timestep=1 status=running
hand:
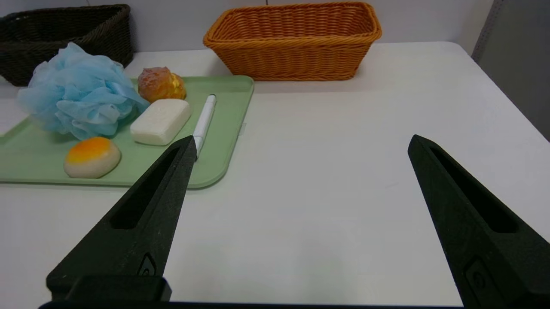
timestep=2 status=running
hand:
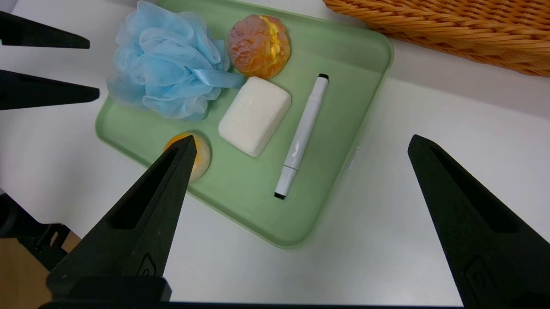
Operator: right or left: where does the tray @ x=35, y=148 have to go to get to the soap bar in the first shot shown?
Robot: right
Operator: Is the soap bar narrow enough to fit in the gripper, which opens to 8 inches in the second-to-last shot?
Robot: yep
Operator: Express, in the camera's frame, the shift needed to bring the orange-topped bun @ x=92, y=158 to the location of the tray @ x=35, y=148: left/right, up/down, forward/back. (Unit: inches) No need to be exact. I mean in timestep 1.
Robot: left: 5 inches, then up: 1 inch, then forward: 3 inches
